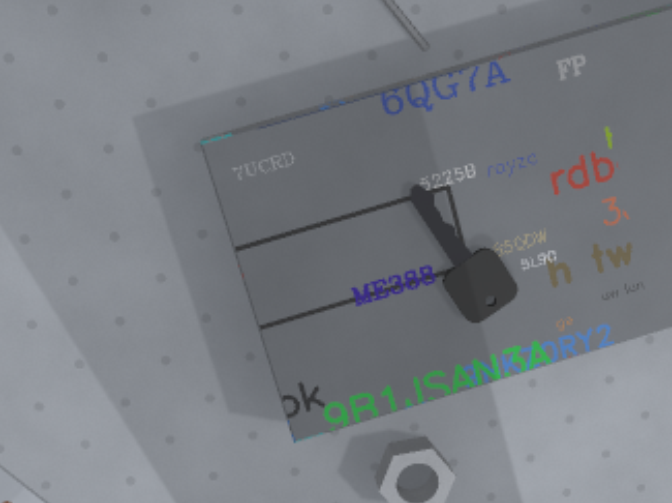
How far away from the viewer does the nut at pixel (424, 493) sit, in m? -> 0.376 metres
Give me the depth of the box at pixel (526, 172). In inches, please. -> 13.5 inches
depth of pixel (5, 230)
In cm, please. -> 35.1 centimetres
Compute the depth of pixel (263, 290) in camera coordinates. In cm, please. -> 34.1 centimetres
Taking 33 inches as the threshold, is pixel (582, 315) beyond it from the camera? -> no
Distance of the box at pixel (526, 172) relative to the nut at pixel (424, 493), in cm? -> 12.9 centimetres
